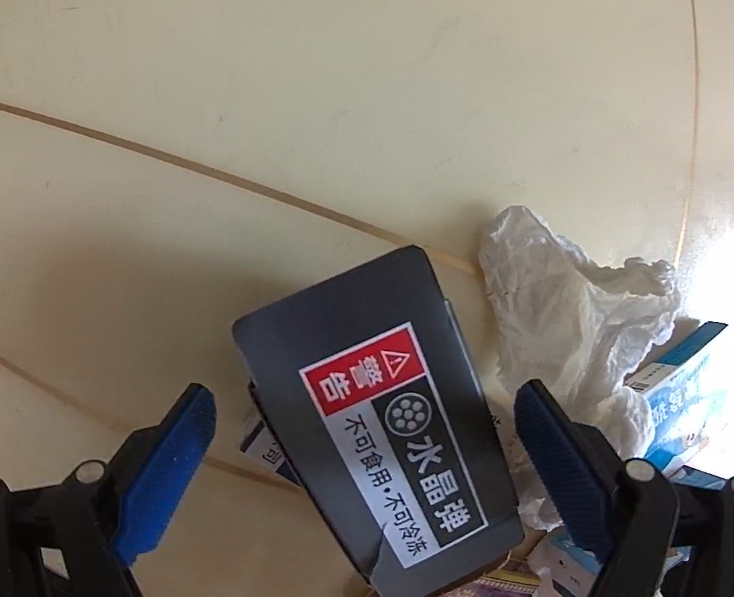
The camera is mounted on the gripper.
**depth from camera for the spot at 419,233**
It's 141 millimetres away.

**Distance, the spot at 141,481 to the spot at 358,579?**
129 millimetres

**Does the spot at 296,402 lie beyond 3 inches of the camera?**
Yes

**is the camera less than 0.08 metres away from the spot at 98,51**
No

